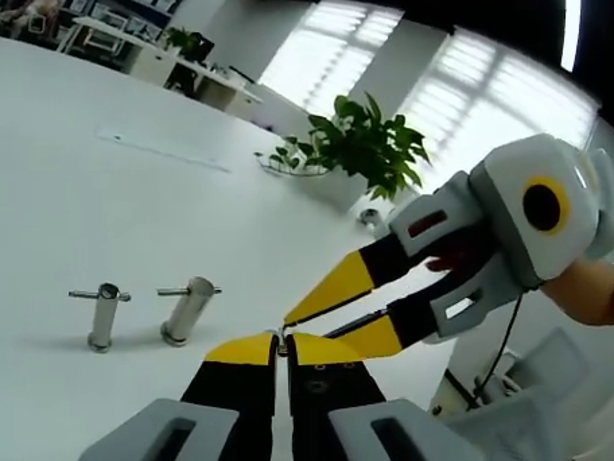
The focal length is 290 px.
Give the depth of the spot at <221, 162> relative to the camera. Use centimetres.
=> 60.2
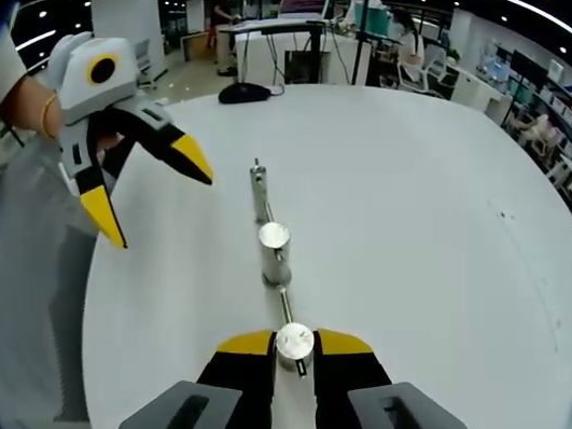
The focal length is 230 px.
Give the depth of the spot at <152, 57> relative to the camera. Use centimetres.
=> 279.8
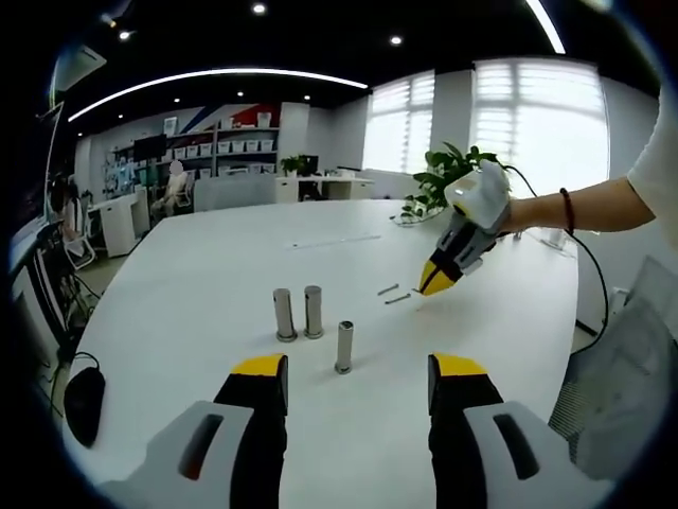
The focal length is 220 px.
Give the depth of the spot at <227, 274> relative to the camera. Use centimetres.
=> 38.1
